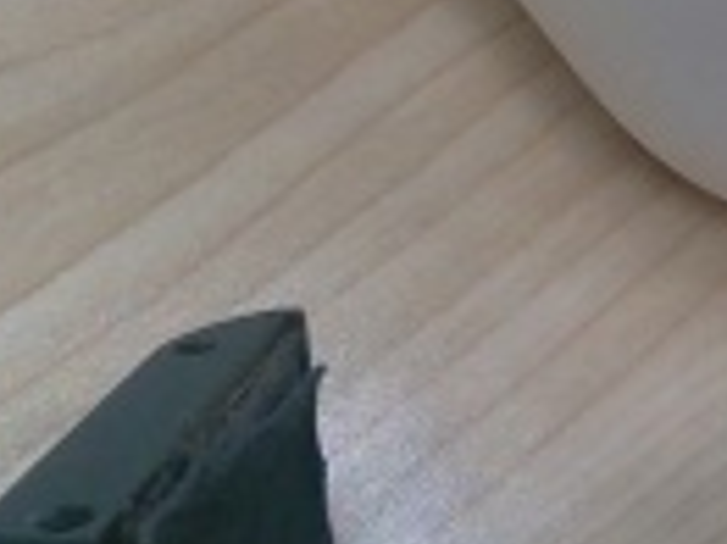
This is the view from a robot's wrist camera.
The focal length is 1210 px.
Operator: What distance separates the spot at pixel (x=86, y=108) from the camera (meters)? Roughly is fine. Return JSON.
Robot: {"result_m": 0.14}
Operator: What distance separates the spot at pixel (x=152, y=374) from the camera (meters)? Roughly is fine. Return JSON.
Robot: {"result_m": 0.09}
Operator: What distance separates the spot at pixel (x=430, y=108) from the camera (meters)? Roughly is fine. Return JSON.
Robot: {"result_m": 0.14}
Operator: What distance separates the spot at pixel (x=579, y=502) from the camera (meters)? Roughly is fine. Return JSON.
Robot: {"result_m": 0.12}
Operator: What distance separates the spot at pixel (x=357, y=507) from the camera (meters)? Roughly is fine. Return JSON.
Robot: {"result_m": 0.12}
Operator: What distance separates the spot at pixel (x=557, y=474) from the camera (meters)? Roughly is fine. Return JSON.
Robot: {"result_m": 0.12}
